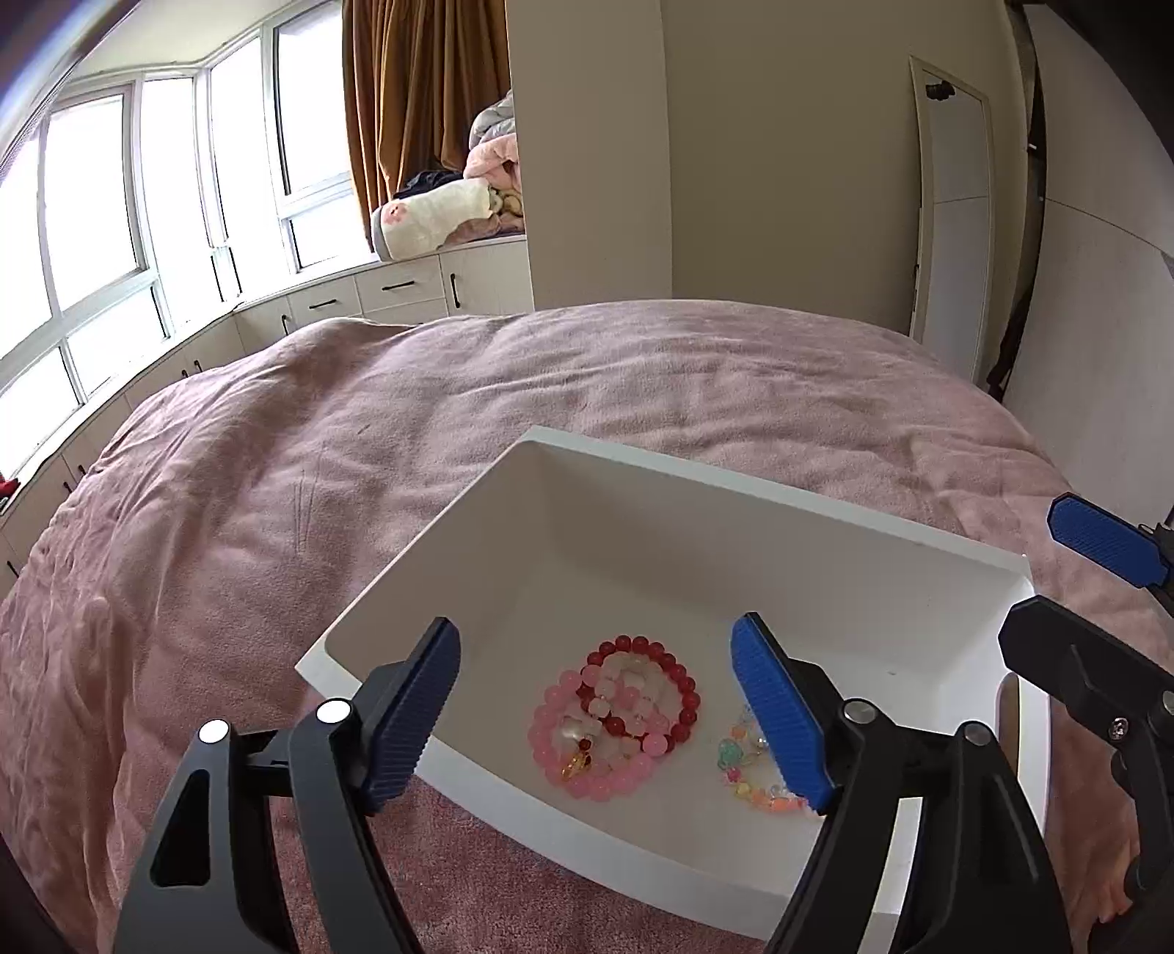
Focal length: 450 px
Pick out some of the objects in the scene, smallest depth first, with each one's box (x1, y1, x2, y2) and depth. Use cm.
- multicolored bead bracelet: [718, 706, 806, 812]; 19.8 cm
- multicolored bead bracelet: [528, 636, 701, 801]; 21.1 cm
- red bead bracelet: [576, 635, 701, 757]; 23.5 cm
- white plastic box: [297, 427, 1033, 938]; 28.8 cm
- pink folded blanket: [464, 133, 522, 193]; 115.5 cm
- white rolled blanket: [379, 178, 496, 260]; 122.5 cm
- white cabinet: [440, 241, 533, 316]; 138.0 cm
- white cabinet: [355, 255, 445, 318]; 138.3 cm
- white cabinet: [288, 276, 362, 327]; 140.7 cm
- white cabinet: [235, 296, 297, 354]; 144.8 cm

